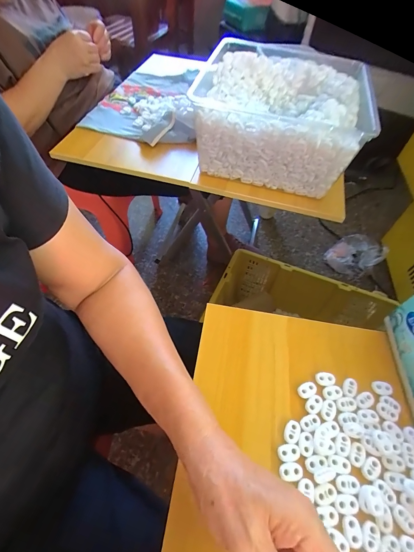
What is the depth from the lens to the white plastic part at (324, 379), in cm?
32.7
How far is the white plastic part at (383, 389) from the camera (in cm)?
32.8
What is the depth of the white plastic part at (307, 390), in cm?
32.0
